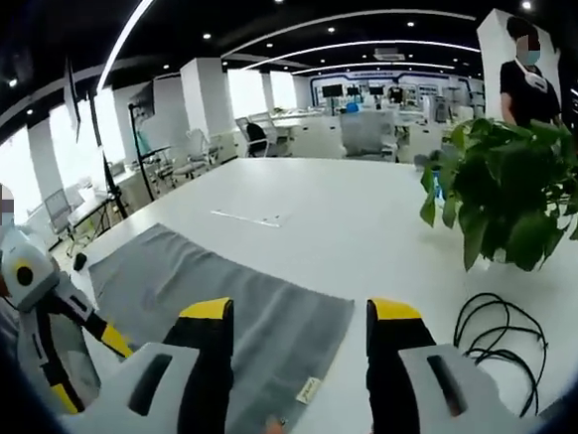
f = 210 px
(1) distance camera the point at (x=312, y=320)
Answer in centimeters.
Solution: Depth: 29.9 centimeters.
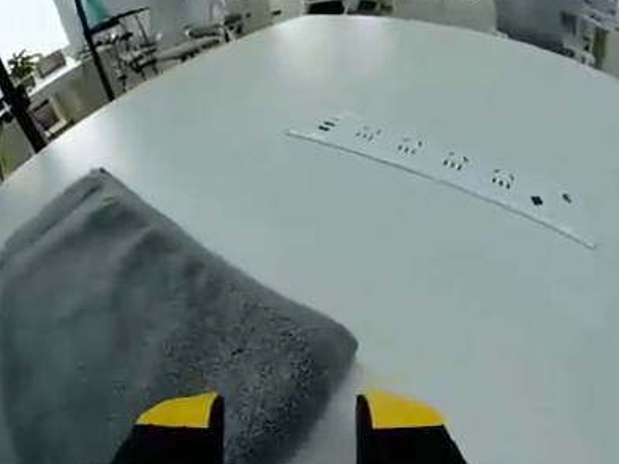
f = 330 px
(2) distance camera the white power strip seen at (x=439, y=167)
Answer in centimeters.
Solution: Depth: 25.3 centimeters.
